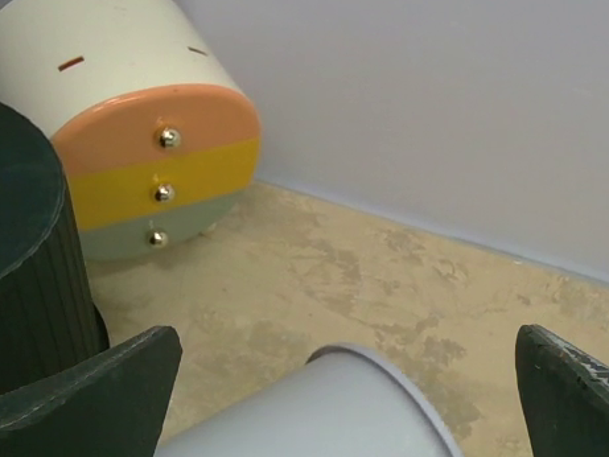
Prompt: Distance the end effector must still advance to come level with the container at <99, 64>?
Options: 35.2 centimeters | 66.6 centimeters
Response: 35.2 centimeters

Prompt: Relative to the TCP, is the container at <99, 64> off to the right?
Options: No | Yes
Response: No

